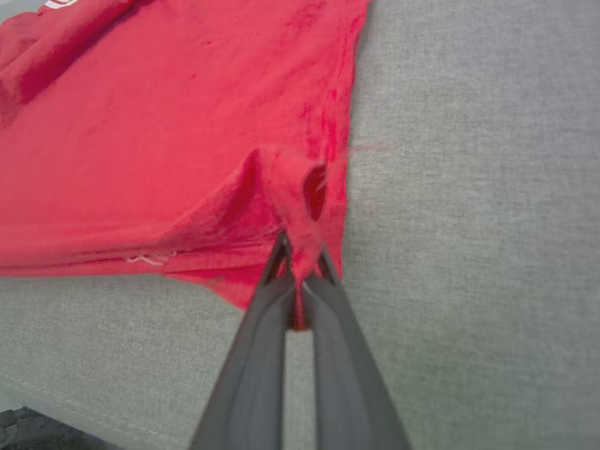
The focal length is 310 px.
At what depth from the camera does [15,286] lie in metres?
0.180

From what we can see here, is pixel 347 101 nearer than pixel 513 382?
No

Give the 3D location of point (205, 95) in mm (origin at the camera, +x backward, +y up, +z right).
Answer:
(-195, 85, -61)

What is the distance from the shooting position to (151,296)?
156 mm

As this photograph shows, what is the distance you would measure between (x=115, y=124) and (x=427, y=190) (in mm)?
204

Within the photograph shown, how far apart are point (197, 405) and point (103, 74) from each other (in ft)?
0.809

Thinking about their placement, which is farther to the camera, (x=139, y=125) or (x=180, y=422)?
(x=139, y=125)

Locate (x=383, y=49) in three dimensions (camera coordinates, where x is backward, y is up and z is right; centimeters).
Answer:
(-17.6, 10.3, 4.9)

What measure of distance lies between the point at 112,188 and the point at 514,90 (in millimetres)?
229

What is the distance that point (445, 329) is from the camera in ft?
0.396

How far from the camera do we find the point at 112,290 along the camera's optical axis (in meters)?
0.163

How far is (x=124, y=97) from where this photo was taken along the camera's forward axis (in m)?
0.214

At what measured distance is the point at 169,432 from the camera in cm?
13.6

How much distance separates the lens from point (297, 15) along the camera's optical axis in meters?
0.199

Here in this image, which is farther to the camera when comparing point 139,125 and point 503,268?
point 139,125

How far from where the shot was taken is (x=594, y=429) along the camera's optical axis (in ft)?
0.333

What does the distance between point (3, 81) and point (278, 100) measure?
235 millimetres

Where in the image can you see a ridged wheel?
(4, 432)
